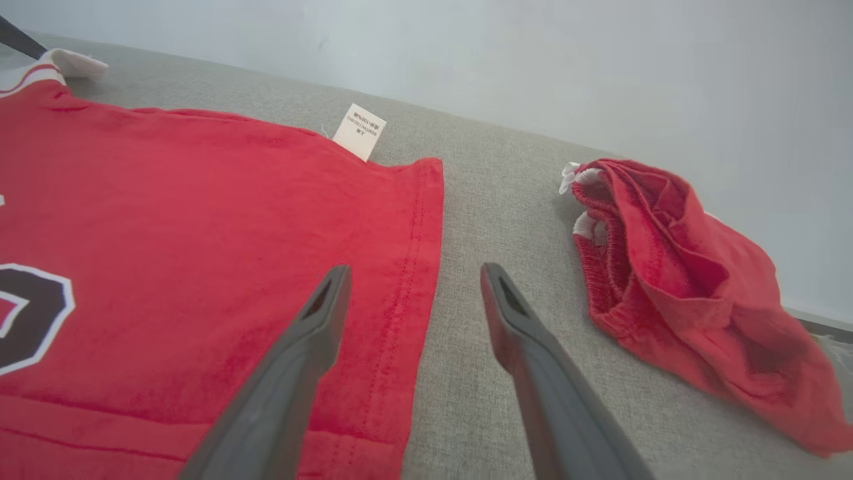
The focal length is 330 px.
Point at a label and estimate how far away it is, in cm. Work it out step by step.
Location: (356, 135)
Endpoints: (341, 122), (376, 141)
Apparent span = √((376 − 341)² + (141 − 122)²) = 40 px
Real span ≈ 2.6 cm
Depth = focal length × real span ÷ apparent span = 330 × 2.6 ÷ 40 = 21.4 cm
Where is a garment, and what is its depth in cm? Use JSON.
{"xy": [184, 214], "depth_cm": 16.5}
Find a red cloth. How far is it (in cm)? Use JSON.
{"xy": [682, 289], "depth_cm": 13.7}
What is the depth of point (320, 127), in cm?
24.8
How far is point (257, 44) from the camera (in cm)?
46.6
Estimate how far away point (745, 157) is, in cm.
46.2
